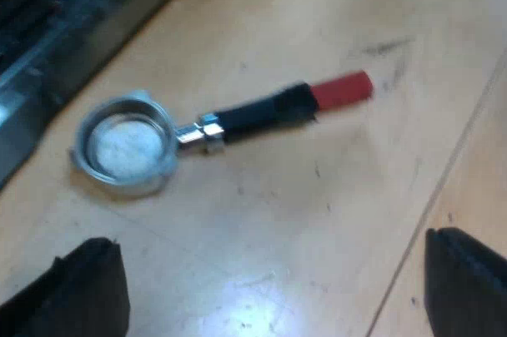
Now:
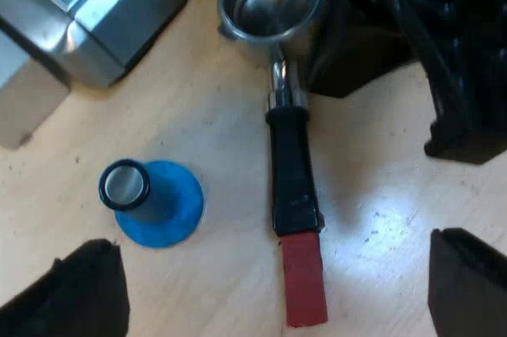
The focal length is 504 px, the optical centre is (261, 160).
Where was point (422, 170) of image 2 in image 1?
[278, 283]
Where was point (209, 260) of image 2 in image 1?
out of view
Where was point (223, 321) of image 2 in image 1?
out of view
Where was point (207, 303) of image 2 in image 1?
out of view
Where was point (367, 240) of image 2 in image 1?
out of view
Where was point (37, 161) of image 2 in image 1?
out of view
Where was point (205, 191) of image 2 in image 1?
hidden
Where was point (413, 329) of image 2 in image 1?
out of view
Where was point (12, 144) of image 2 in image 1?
out of view
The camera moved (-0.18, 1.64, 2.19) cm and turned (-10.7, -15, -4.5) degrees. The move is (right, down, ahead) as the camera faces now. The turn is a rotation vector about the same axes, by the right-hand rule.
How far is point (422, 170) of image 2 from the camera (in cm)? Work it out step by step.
Same point in image 1: (278, 283)
Lens distortion: small
With the camera's turn undone = (278, 283) rotated by (10.7, 15, 4.5) degrees = (406, 195)
Disparity in y = 195 - 170 = 25 px
Pixels from centre = 195 - 160 = 35 px
Depth = (focal length * move down - pixels from centre * move ahead) / disparity = (504 * 1.64 - 35 * 2.19) / 25 = (826.56 - 76.65) / 25 = 749.91 / 25 = 30.0 cm
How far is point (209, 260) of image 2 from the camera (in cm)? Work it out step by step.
Same point in image 1: out of view, so can't triangulate
Estimated depth: about 28.8 cm
